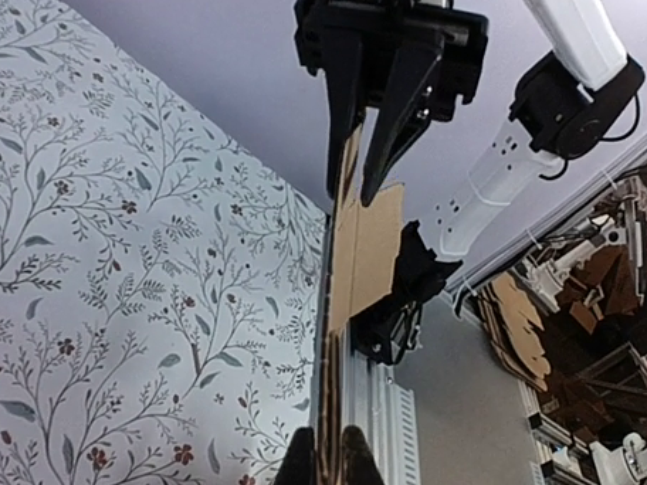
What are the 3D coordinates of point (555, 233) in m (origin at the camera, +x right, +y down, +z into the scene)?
(0.432, -0.011, 0.834)

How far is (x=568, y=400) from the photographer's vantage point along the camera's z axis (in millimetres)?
2811

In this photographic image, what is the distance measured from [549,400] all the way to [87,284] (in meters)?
3.138

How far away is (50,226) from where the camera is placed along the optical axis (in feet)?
1.250

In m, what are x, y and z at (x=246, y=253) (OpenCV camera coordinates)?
(-0.091, 0.013, 0.567)

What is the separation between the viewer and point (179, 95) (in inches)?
28.62

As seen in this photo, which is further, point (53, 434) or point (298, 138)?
point (298, 138)

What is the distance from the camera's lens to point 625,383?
2.945 m

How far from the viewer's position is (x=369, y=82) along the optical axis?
23.9 centimetres

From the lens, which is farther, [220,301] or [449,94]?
[220,301]

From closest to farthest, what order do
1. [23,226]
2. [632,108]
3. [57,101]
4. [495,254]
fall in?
[23,226] → [57,101] → [632,108] → [495,254]

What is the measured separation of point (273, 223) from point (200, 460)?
13.97 inches

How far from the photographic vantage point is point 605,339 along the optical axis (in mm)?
4072

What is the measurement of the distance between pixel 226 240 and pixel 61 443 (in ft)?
1.029

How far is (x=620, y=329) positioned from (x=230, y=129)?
4.520m

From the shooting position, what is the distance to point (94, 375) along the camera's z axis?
1.100 feet

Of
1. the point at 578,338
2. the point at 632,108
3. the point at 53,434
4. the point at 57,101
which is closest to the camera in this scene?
the point at 53,434

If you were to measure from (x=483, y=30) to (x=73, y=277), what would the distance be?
0.357 metres

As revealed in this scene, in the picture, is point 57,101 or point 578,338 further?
point 578,338

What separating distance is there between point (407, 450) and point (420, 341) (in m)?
0.218

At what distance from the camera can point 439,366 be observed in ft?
2.387

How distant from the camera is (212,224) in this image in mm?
553

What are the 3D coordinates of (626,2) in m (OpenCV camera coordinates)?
(0.482, -0.369, 0.593)
